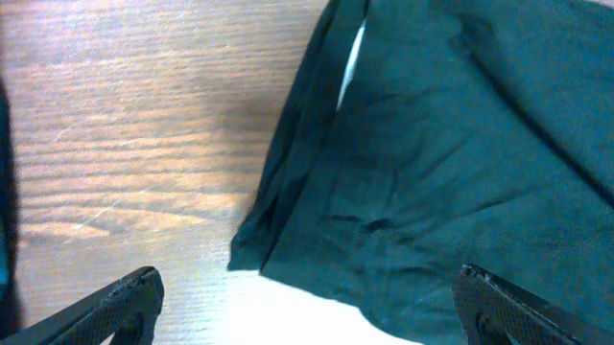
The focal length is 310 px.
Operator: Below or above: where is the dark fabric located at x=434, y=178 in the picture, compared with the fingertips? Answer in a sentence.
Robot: The dark fabric located at x=434, y=178 appears above the fingertips in the picture.
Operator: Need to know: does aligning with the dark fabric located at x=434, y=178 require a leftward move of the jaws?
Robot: No.
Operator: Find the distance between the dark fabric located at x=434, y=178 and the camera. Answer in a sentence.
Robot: The dark fabric located at x=434, y=178 appears at a camera distance of 238 mm.
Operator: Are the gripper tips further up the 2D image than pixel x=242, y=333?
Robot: Yes.
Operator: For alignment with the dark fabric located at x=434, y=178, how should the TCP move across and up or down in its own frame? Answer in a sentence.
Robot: In gripper coordinates, pointing the fingers straight at the dark fabric located at x=434, y=178 calls for a shift of 95 mm to the right and 37 mm down.
